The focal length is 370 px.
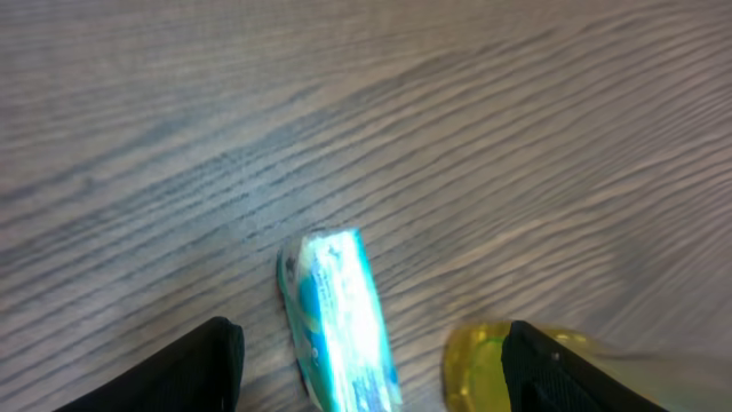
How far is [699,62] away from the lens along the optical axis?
1.098 ft

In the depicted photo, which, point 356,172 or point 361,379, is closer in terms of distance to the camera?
point 361,379

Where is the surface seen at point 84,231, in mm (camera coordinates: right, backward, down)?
(-121, -158, 11)

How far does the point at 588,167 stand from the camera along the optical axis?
26.4 cm

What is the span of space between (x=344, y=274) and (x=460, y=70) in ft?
0.550

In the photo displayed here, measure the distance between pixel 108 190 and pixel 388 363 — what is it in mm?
141

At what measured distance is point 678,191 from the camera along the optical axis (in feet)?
0.960

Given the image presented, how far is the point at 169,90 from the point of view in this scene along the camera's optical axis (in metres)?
0.179

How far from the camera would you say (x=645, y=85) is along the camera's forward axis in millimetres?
303

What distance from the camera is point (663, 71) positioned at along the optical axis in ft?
1.033

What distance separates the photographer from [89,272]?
156 millimetres

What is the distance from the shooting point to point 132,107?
6.80 inches

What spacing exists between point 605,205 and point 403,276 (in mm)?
167

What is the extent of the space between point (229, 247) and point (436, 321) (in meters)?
0.116

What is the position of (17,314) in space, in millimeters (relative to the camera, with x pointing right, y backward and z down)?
(-138, -146, 42)

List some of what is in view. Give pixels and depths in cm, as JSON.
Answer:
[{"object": "small teal-and-white packet", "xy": [337, 326], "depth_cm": 13.4}]

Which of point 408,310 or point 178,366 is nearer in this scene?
point 178,366

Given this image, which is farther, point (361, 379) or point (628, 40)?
point (628, 40)
